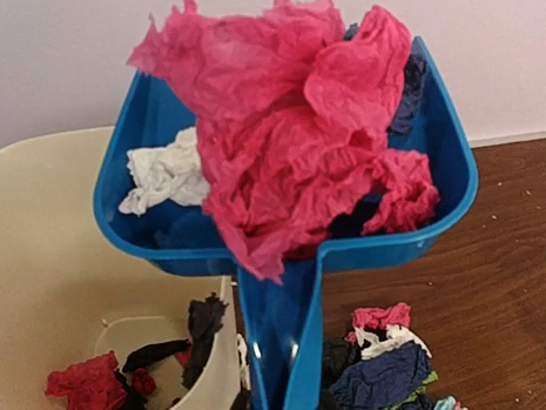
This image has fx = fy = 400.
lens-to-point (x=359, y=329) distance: 41 centimetres
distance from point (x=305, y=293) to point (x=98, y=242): 32 centimetres
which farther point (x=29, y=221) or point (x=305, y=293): Point (x=29, y=221)
